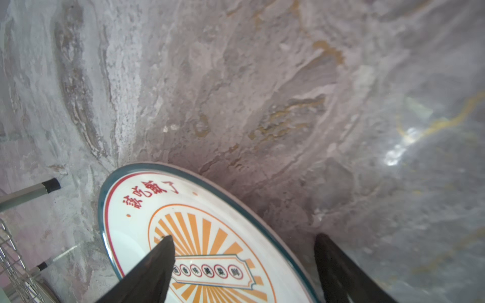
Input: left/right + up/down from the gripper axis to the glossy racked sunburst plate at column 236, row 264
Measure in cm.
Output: left by 0.5 centimeters, down by 3.1 centimeters
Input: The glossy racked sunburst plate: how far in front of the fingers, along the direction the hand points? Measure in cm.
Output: 0.9 centimeters
